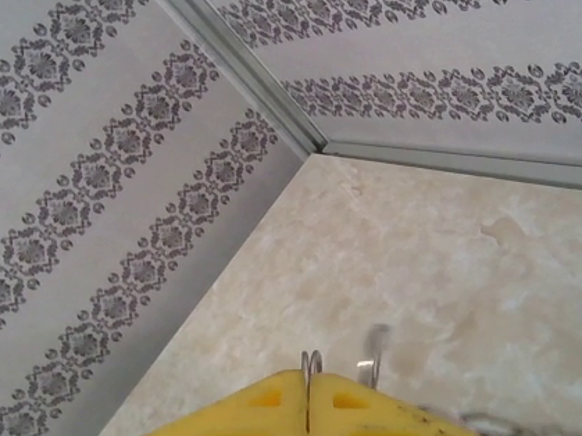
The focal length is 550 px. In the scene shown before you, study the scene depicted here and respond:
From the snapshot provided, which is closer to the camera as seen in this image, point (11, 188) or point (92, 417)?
point (11, 188)

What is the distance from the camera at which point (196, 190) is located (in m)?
0.780

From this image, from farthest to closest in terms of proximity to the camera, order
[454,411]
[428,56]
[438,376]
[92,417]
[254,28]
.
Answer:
[92,417] → [254,28] → [428,56] → [438,376] → [454,411]

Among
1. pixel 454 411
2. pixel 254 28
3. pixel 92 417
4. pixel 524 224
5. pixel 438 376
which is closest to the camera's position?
pixel 454 411

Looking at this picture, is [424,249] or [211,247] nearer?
[424,249]

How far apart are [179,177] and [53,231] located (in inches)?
6.94

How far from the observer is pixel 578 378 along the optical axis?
1.233ft

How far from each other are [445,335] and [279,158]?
0.446m

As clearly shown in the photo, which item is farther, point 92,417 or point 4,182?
point 92,417

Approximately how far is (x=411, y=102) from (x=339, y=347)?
0.279 metres

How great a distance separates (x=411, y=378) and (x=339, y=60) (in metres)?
0.362

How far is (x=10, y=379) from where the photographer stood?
2.255 ft

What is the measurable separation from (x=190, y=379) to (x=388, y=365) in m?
0.272

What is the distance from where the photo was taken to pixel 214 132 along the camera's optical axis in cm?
77.9

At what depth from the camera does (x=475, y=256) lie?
0.498 metres

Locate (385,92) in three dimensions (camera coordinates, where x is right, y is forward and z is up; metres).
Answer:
(0.109, 0.624, 0.146)

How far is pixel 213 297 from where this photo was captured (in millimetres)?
736

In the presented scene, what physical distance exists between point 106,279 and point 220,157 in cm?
22.8

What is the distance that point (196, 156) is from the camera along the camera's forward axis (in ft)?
2.531

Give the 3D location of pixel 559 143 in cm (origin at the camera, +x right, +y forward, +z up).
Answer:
(25.2, 50.2, 7.0)

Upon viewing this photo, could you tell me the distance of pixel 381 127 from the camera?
69.7 centimetres

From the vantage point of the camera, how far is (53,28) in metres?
0.644

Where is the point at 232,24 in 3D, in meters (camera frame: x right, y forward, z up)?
(-0.077, 0.719, 0.258)
